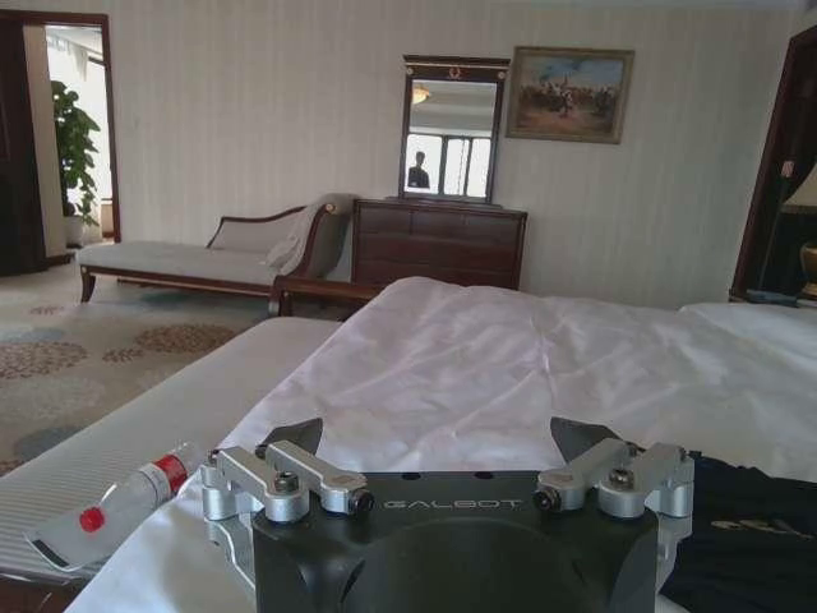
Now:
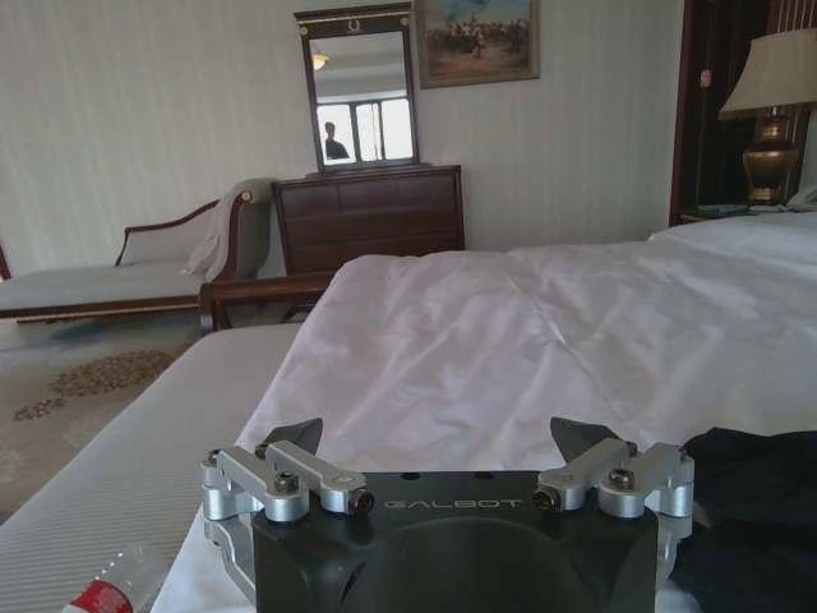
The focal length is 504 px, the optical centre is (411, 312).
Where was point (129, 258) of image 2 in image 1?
[219, 243]
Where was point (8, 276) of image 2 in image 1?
[118, 240]
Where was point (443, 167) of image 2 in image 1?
[512, 212]
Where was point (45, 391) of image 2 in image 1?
[130, 341]
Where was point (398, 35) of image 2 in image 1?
[494, 85]
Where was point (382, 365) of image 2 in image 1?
[398, 358]
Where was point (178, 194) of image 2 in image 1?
[272, 195]
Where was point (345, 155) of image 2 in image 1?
[426, 184]
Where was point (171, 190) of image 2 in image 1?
[267, 191]
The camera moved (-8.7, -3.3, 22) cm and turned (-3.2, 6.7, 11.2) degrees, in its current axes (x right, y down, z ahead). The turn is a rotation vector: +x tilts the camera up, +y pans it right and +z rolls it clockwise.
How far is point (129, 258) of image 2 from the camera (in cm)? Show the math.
In image 1: (219, 243)
Lens distortion: small
With the camera's turn undone = (219, 243) rotated by (3.2, -6.7, -11.2) degrees = (133, 257)
Disparity in x = 133 − 129 = 4 px, too small to triangulate
Depth ≈ 349.5 cm
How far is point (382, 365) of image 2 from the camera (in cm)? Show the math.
In image 1: (398, 358)
Lens distortion: small
With the camera's turn undone = (398, 358) rotated by (3.2, -6.7, -11.2) degrees = (346, 338)
Disparity in x = 346 − 382 = -36 px
Pixels from centre = 346 − 411 = -65 px
Depth = (focal length × move right − pixels from centre × move ahead) ÷ disparity = (504 × (-8.7) − (-65) × 22) ÷ (-36) = (-4384.8 − (-1430)) ÷ (-36) = -2954.8 ÷ (-36) = 82.1 cm
